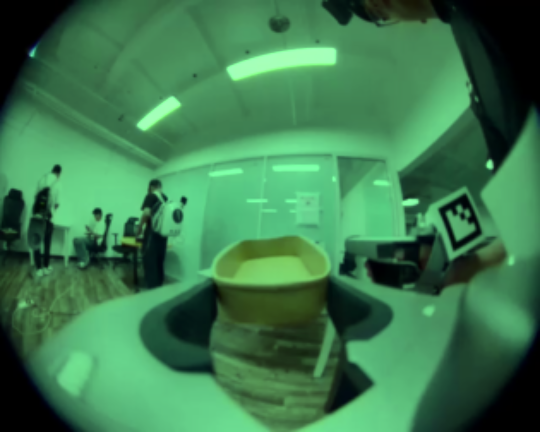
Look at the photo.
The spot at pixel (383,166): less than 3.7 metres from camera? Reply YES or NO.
YES

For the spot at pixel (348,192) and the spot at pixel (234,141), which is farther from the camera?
the spot at pixel (234,141)

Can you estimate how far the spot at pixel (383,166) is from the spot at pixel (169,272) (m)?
4.51 metres

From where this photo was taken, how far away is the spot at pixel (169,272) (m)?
2.15 metres

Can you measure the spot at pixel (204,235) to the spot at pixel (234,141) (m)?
1.87 metres

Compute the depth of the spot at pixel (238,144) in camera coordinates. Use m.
2.19 metres

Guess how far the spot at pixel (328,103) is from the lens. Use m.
1.86 metres

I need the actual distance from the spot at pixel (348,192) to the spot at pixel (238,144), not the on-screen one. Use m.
2.09 metres

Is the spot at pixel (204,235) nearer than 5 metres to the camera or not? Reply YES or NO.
YES

